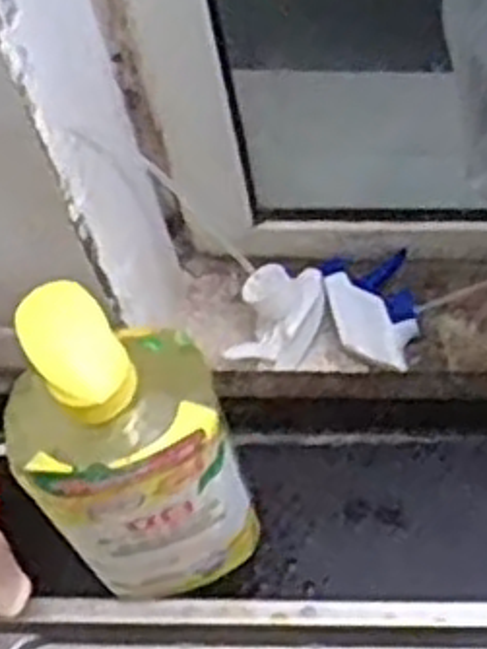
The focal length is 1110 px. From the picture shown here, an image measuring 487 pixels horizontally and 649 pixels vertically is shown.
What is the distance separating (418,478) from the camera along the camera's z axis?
678mm

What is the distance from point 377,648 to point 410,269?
247mm

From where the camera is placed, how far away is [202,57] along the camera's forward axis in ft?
1.96

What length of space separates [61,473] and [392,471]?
9.70 inches

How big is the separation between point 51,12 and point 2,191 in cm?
8.6

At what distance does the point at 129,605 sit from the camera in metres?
0.66

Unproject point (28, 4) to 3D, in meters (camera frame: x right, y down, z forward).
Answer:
(-0.090, -0.134, 0.468)

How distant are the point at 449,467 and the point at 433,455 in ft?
0.04

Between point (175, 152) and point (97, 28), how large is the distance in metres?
0.11

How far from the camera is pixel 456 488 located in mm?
669

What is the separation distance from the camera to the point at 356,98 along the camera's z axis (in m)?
0.83

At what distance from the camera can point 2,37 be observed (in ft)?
1.45

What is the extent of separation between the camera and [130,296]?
2.116 ft

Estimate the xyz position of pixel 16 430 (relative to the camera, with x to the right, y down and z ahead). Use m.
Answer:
(-0.101, 0.046, 0.532)

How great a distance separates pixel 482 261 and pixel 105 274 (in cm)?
26.7

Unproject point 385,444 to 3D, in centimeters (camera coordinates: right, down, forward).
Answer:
(8.8, 7.3, 69.0)

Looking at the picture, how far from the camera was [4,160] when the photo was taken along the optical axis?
1.671ft

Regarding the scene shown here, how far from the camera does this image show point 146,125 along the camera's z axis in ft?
2.11
